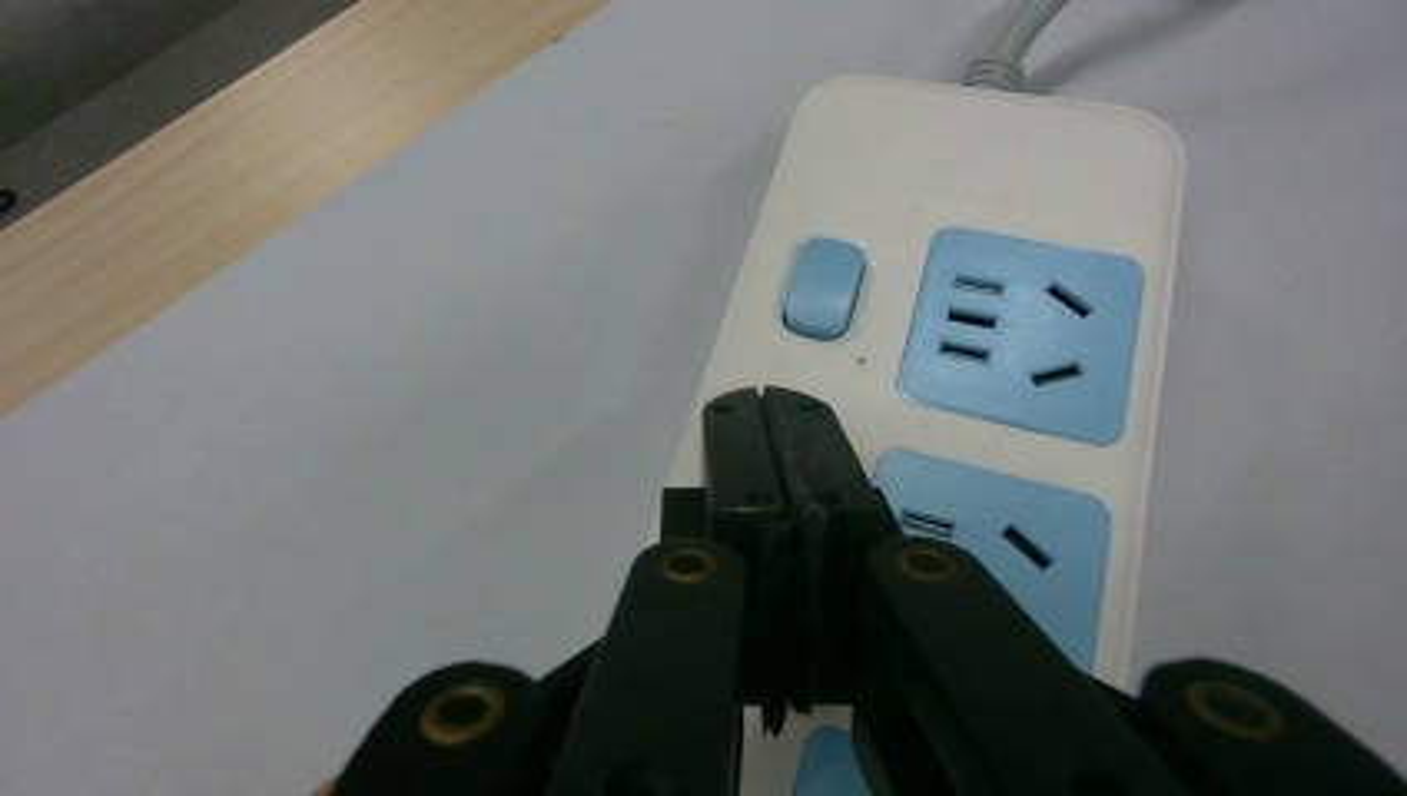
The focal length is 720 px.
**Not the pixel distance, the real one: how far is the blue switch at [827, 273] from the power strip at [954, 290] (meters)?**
about 0.021 m

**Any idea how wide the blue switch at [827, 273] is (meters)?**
about 0.012 m

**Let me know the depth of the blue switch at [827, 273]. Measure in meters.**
about 0.126 m

